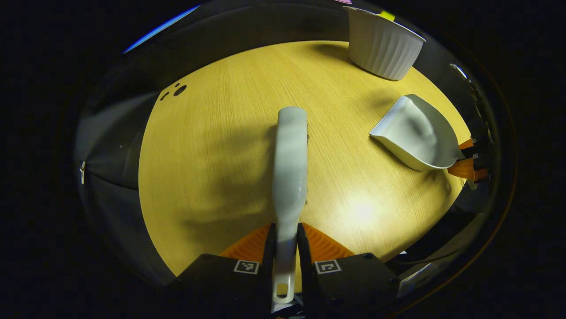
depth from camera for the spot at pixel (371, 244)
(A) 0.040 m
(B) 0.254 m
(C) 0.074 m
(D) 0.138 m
D

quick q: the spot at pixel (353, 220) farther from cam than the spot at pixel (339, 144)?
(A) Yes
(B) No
B

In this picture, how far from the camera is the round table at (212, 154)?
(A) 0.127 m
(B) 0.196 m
B

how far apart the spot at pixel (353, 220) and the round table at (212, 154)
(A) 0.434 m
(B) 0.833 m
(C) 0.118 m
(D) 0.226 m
D

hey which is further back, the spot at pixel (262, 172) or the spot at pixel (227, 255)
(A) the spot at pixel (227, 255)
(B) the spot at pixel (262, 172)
B

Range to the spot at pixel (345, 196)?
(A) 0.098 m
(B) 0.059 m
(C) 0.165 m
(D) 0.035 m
C

